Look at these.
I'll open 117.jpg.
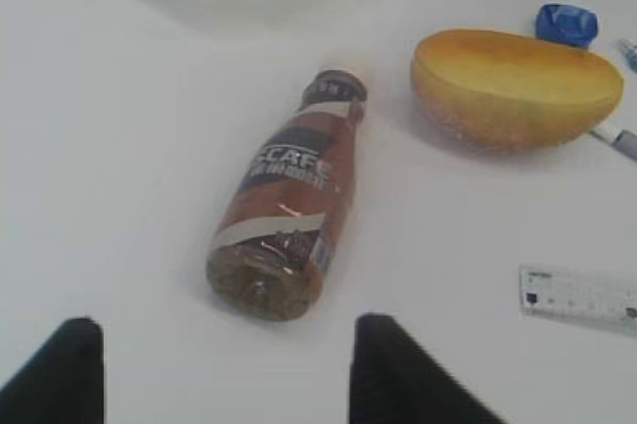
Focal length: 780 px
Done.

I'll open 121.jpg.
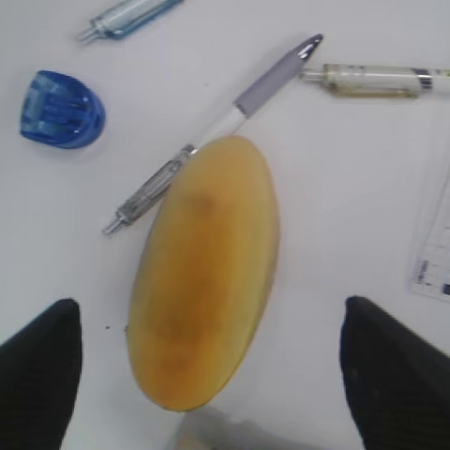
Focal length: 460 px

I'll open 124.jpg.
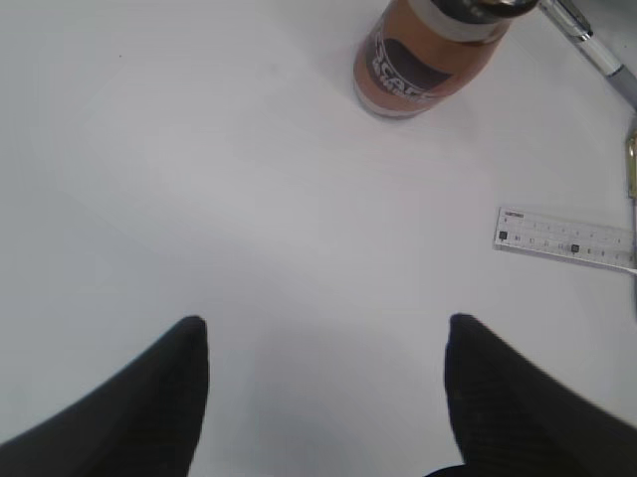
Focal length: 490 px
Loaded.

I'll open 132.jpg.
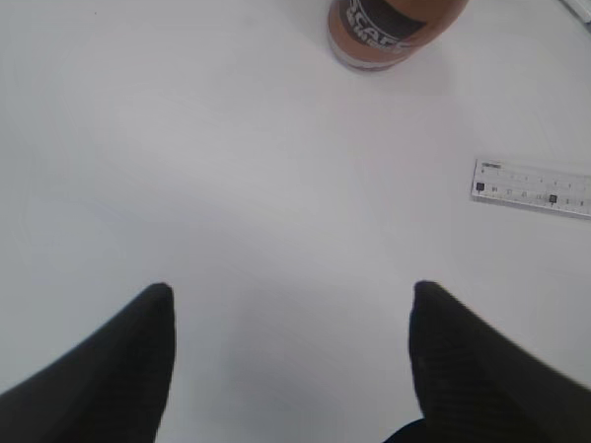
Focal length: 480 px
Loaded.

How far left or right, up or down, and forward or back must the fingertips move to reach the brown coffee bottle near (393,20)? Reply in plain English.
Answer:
Looks like 4.8 cm to the right, 6.5 cm up and 14.1 cm forward.
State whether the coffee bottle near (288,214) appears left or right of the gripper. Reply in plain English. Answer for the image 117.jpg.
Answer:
Right, as far as I can tell.
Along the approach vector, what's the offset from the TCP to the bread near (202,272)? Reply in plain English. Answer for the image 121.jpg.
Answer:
Roughly 6.0 cm ahead of the tips.
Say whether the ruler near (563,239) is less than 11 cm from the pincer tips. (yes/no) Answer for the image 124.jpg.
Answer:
no
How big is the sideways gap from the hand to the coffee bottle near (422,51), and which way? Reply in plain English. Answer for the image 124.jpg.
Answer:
4.4 cm to the right.
